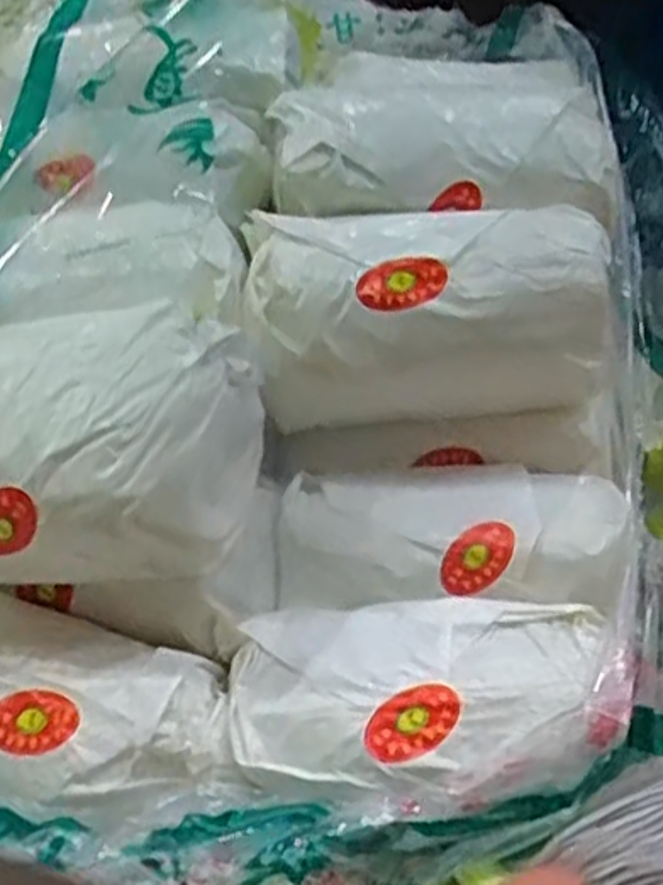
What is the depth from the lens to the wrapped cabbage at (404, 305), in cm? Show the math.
Opposite edges: (244, 321), (613, 317)
True span across the line of sight: about 21.2 cm
Span in the image = sqrt((613 - 244)^2 + (321 - 317)^2) = 369 px
Focal length: about 1000 px
Depth = focal length * true span / span in the image = 1000 * 21.2 / 369 = 57.5 cm
